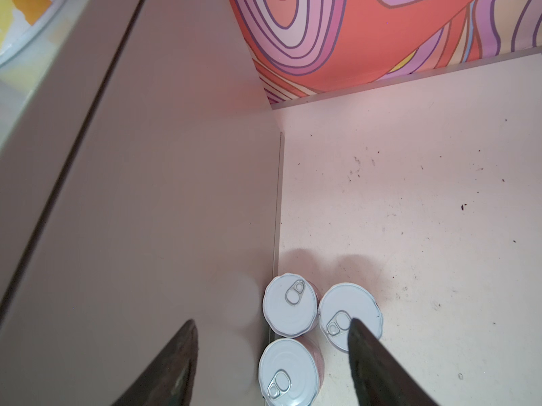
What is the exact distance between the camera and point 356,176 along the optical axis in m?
0.410

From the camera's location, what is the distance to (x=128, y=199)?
0.424 ft

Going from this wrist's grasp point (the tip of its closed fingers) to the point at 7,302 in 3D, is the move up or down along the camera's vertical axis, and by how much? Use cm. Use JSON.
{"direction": "up", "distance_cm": 1.7}

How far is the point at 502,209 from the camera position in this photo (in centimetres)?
32.4

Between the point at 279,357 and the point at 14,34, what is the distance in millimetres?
347

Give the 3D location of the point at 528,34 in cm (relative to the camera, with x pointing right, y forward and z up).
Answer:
(44.7, 40.2, 27.4)

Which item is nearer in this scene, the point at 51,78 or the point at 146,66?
the point at 51,78

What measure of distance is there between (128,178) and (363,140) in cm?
41.0

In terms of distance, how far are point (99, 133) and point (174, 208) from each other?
0.211 feet

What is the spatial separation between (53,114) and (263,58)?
0.458 metres

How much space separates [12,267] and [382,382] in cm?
13.1

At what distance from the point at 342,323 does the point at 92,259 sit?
0.269 m

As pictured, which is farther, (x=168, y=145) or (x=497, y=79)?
(x=497, y=79)

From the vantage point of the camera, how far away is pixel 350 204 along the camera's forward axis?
395 millimetres

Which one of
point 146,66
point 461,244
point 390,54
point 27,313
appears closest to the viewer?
point 27,313

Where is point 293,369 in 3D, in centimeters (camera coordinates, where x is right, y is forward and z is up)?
(2.7, 27.8, -19.1)

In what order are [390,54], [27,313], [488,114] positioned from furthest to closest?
1. [390,54]
2. [488,114]
3. [27,313]

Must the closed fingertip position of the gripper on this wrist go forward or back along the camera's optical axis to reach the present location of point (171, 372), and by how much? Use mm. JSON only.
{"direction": "back", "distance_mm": 25}

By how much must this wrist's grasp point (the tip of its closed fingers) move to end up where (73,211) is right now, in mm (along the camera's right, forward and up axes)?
(-87, 7, 46)

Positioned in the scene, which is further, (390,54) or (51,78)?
(390,54)

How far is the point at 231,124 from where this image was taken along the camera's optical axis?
26.0cm

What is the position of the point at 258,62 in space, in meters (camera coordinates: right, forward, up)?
(-0.026, 0.485, 0.281)

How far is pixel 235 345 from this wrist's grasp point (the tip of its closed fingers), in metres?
0.185

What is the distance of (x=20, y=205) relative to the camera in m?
0.085

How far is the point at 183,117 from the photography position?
7.08 inches

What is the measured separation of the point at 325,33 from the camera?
425 mm

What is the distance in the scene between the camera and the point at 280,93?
21.27 inches
